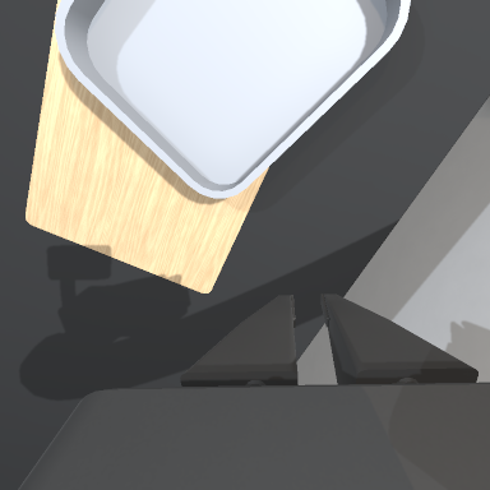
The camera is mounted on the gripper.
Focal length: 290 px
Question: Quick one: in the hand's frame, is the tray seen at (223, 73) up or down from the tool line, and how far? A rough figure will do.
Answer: Up: 0.11 m

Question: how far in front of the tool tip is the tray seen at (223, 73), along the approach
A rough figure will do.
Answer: 0.23 m

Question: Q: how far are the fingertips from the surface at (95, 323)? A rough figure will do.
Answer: 0.41 m

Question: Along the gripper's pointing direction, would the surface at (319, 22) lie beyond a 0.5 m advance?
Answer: No

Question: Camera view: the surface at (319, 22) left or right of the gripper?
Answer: Right

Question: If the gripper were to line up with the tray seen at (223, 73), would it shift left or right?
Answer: Left

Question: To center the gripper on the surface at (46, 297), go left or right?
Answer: Left

